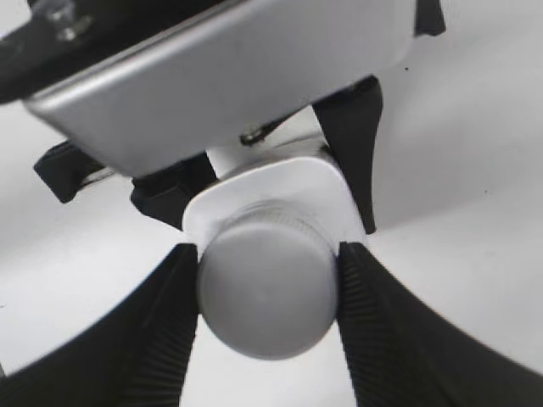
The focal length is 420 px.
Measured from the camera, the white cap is 3.9 inches away.
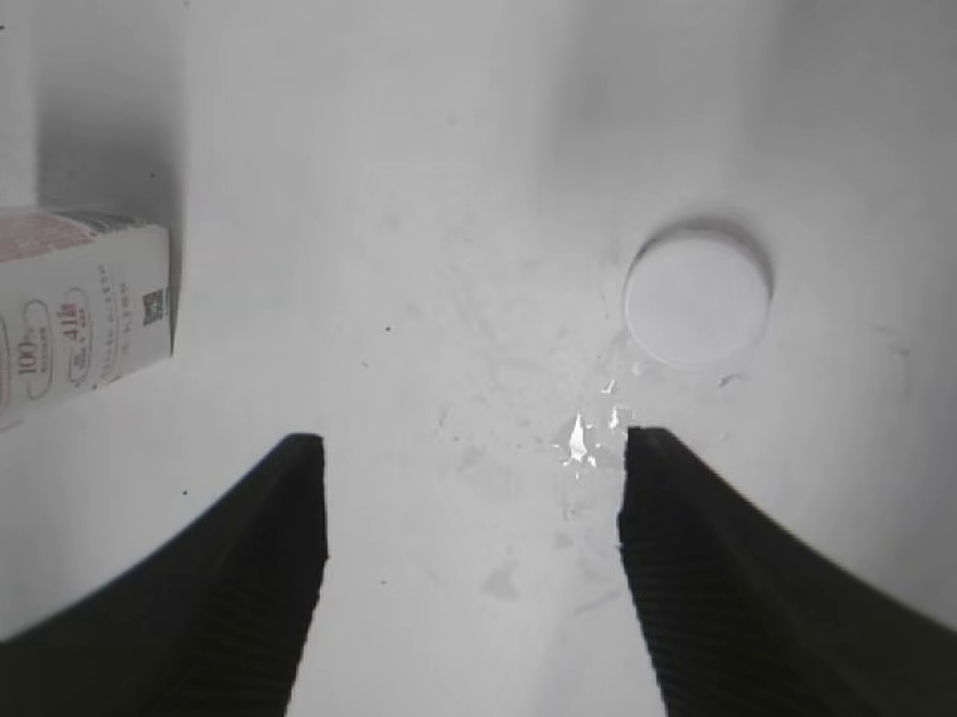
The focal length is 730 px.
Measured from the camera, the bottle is 8.7 inches away.
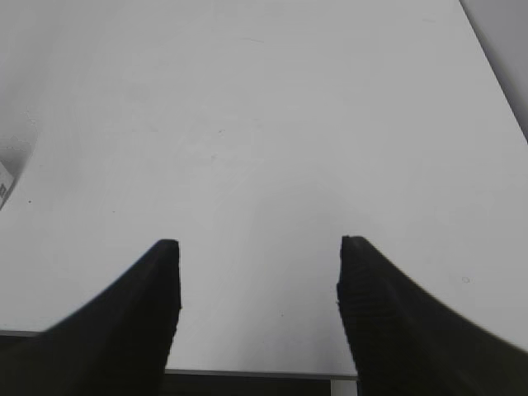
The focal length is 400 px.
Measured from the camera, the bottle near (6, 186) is 15.6 inches away.
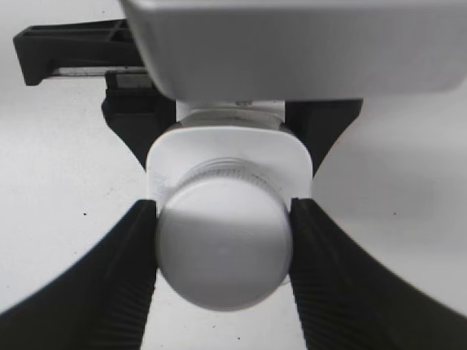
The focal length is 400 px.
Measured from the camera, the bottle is 5.0 inches away.
